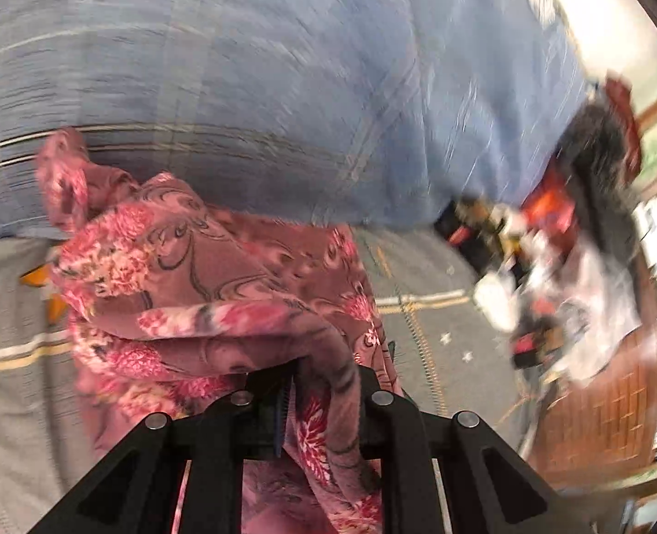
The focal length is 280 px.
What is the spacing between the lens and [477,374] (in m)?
0.31

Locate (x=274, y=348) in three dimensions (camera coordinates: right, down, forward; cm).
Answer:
(-1.7, 2.6, 8.6)

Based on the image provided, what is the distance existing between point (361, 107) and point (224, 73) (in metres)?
0.10

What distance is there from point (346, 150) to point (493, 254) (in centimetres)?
30.9

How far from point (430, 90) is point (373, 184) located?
10.3 centimetres

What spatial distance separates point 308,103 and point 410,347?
0.25 metres

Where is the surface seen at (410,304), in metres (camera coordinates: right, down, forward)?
(0.094, 0.042, 0.313)

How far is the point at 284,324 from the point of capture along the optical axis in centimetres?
8.2

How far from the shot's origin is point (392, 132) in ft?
0.69

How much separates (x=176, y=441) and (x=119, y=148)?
7.14 inches

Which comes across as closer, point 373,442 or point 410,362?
point 373,442

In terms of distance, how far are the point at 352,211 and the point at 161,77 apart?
0.668 ft

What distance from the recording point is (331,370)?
0.270 feet

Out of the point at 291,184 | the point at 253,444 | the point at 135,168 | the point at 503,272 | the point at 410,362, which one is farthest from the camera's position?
the point at 503,272

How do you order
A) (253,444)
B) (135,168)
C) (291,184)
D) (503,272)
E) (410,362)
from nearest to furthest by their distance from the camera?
(253,444) < (135,168) < (291,184) < (410,362) < (503,272)

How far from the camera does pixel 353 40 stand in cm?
14.3

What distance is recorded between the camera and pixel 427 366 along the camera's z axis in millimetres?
281

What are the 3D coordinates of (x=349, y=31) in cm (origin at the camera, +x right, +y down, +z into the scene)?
(1.6, -15.4, 13.7)

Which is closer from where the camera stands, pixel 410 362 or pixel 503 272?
pixel 410 362

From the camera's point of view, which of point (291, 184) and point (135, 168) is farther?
point (291, 184)

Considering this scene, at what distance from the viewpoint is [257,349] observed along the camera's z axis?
0.09 m

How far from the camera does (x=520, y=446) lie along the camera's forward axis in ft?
1.05

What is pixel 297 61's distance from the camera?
5.73 inches
